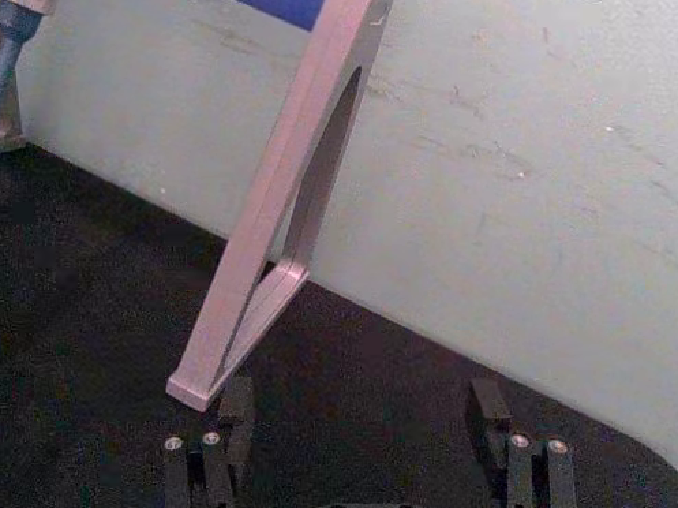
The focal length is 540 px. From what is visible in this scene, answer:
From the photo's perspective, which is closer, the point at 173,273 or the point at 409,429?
the point at 409,429

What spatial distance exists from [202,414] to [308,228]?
154 millimetres

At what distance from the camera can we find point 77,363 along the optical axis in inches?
11.96

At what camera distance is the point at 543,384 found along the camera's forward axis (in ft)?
1.444

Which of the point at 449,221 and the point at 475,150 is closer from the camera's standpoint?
the point at 475,150

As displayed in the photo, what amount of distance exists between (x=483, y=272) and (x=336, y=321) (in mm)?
120

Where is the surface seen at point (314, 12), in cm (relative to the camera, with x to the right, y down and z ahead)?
(-1.2, -11.7, 25.5)

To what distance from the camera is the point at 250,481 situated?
28.3cm

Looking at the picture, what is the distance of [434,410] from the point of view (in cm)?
37.7

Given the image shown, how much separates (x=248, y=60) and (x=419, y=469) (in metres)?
0.311

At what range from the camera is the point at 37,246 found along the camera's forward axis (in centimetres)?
37.0

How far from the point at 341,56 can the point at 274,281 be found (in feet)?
0.649

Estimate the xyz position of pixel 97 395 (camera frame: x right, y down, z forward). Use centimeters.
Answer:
(-13.0, 7.6, 29.2)

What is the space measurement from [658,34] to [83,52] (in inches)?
16.99

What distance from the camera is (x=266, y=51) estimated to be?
15.75 inches

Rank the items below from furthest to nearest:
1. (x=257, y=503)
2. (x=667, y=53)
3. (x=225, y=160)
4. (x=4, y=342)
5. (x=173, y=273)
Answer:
(x=225, y=160) → (x=173, y=273) → (x=667, y=53) → (x=4, y=342) → (x=257, y=503)

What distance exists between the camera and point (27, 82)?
0.465 meters

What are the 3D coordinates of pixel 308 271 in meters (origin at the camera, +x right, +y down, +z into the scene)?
(-0.024, 0.013, 0.426)

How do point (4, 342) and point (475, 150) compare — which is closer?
point (4, 342)

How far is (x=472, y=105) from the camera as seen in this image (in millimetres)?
373

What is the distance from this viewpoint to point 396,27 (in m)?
0.366

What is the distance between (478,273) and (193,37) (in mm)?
289

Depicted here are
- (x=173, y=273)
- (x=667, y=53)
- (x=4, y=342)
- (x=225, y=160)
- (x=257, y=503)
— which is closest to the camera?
(x=257, y=503)
